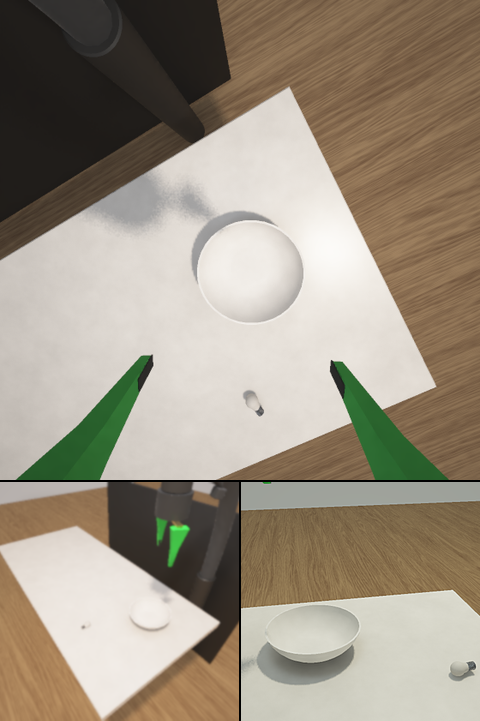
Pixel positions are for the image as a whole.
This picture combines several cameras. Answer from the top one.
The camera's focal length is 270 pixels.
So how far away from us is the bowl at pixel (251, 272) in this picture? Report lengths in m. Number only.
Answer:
0.445
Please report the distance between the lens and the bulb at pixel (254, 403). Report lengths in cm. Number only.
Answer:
46.6
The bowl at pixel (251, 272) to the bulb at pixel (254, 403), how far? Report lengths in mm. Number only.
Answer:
231
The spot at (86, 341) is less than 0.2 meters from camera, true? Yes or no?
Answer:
no
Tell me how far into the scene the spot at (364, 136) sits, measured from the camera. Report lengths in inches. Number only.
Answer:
40.0
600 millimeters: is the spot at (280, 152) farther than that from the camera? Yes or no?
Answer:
no
